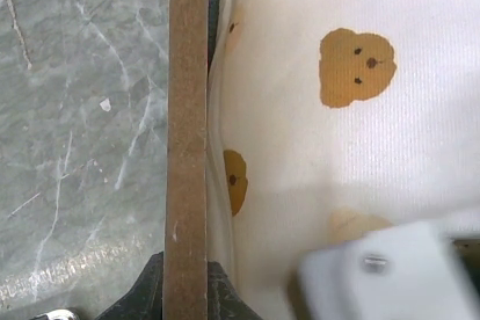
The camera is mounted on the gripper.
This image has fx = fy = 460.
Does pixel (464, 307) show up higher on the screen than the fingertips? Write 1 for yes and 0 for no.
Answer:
0.
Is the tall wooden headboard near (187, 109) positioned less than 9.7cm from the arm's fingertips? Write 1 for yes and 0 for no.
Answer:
1
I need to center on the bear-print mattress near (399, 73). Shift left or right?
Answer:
Easy: right.
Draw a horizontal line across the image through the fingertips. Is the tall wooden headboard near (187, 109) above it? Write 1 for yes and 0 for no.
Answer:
1.
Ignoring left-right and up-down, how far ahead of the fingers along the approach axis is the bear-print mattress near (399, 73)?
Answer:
The bear-print mattress near (399, 73) is 0.092m ahead.
